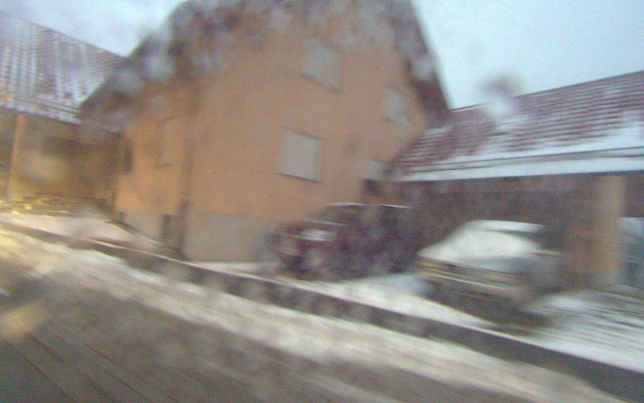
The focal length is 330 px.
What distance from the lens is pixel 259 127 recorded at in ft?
26.5

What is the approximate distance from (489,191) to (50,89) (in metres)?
14.9

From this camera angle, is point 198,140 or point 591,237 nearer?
point 198,140

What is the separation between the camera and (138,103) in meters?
10.9

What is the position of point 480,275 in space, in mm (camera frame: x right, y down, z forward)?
(2528, 1011, 5317)

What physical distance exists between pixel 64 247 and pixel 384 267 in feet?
24.2

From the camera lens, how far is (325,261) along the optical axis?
6.19m

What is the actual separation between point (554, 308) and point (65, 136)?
51.6ft

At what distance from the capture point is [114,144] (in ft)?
41.7

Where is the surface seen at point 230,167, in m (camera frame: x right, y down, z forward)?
(-2.12, -0.93, 7.53)

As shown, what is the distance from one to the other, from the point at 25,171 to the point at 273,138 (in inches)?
375

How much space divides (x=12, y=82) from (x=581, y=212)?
16882 mm

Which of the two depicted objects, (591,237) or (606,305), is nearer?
(606,305)

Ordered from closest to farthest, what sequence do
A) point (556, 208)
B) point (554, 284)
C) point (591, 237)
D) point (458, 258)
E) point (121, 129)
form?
point (458, 258) → point (554, 284) → point (591, 237) → point (556, 208) → point (121, 129)

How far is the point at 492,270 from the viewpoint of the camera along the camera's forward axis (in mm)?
5324

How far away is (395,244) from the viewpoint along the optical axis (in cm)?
784

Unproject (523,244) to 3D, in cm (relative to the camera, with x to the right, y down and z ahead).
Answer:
(378, 63, 626)

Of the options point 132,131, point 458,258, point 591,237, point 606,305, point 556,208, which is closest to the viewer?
point 458,258

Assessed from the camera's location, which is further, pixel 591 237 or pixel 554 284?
pixel 591 237

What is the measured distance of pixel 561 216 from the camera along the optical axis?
856cm

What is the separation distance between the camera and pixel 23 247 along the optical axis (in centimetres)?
592

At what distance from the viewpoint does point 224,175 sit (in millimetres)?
7433

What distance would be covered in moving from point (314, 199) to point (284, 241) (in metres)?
2.98
